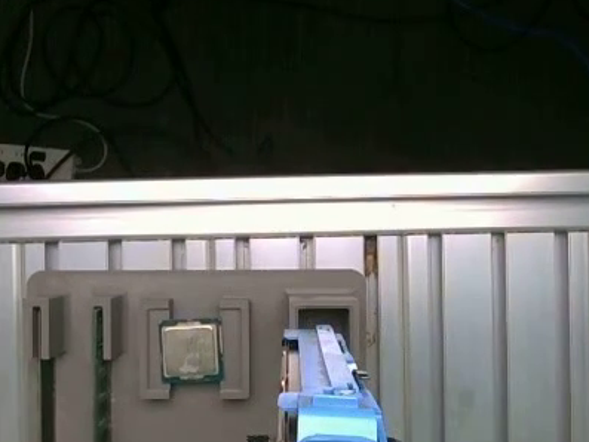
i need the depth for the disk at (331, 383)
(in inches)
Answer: Estimated at 6.3 inches.
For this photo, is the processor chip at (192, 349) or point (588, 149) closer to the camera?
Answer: The processor chip at (192, 349) sits closer.
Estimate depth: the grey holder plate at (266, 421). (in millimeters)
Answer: It's 353 millimeters away.
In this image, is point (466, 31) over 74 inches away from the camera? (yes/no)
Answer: No.
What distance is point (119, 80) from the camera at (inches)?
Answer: I'd say 47.9 inches.
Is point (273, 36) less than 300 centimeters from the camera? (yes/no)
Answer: Yes.
